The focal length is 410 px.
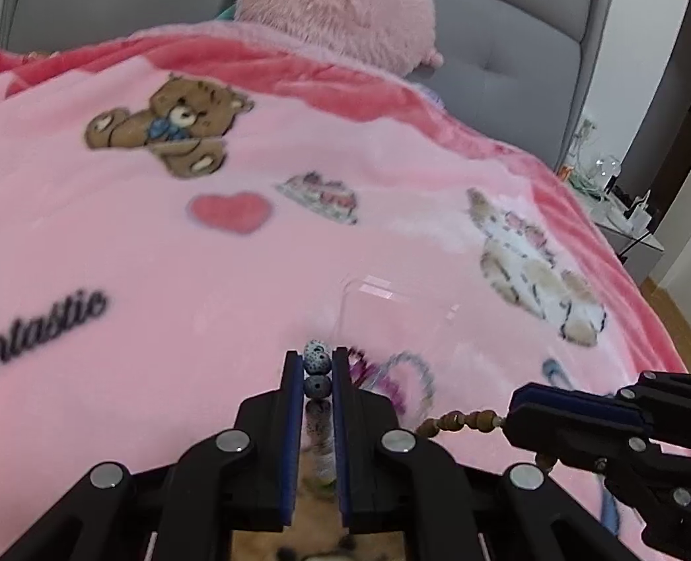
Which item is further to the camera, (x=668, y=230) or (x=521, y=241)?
(x=668, y=230)

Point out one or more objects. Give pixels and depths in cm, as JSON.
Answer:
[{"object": "pink blanket", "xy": [130, 233], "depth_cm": 30.7}]

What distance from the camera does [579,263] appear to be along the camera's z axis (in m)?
0.553

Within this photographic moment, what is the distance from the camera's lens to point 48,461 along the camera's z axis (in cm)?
16.7

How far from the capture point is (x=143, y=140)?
0.423 metres

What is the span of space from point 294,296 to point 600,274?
49.9 cm

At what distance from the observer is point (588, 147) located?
1.192 m

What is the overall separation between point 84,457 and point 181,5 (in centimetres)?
84.5

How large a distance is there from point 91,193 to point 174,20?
1.902 feet

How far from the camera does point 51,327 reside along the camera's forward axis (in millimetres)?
222

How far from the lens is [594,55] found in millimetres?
831

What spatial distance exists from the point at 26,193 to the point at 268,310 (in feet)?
0.853

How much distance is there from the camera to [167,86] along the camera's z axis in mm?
471

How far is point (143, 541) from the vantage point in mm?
61

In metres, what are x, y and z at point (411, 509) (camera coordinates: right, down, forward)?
(0.012, 0.042, 0.065)

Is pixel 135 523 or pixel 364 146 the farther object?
pixel 364 146

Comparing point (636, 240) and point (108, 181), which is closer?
point (108, 181)

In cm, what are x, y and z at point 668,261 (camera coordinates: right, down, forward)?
(182.9, -9.1, 175.0)
